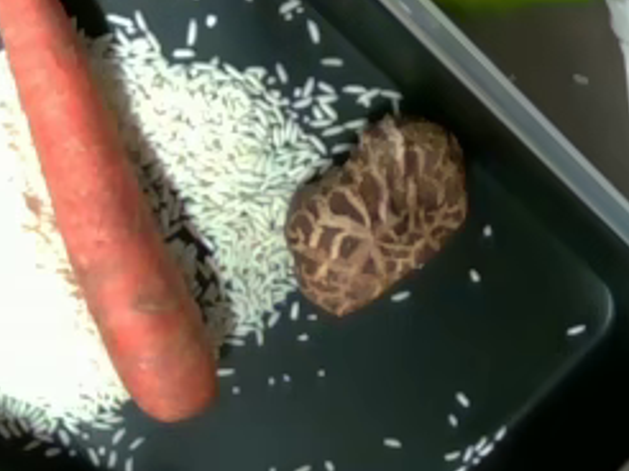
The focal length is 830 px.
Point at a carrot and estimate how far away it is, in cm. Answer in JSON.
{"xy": [147, 316], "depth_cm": 22.9}
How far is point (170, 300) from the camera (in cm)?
23.2
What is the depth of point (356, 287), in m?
0.244
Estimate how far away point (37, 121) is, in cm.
21.7
